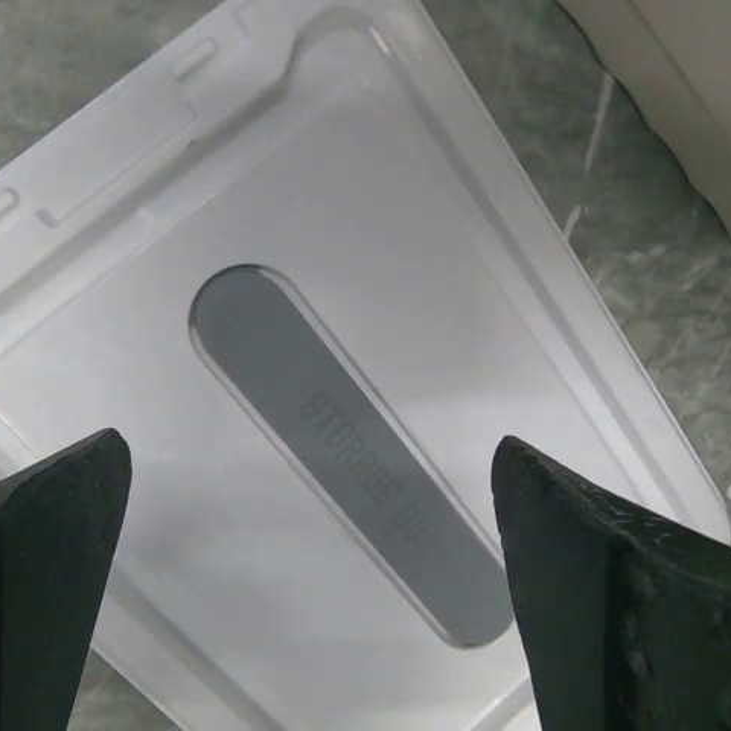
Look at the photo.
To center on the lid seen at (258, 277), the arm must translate left.
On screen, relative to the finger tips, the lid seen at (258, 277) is higher.
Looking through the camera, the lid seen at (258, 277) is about 22.2 centimetres away.
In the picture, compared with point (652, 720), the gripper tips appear higher.
